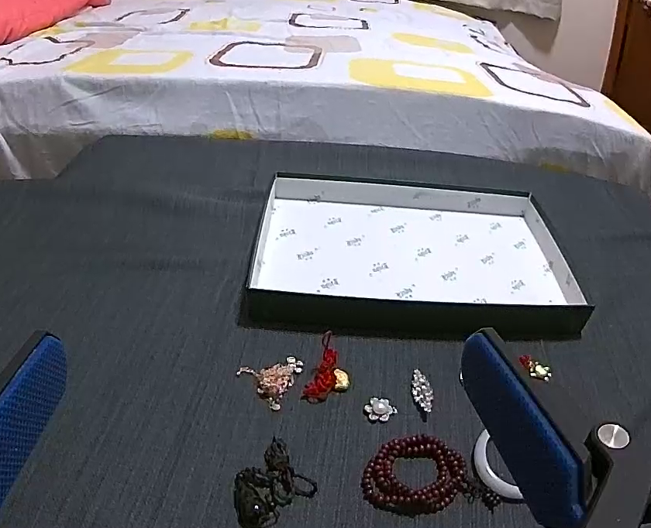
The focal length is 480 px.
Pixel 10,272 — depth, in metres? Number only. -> 0.415
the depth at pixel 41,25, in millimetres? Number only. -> 1140
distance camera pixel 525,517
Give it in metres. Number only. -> 0.280
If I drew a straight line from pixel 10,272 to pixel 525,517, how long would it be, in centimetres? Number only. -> 50.9
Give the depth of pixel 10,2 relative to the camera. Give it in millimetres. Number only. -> 1059
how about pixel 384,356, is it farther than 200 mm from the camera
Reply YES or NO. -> YES
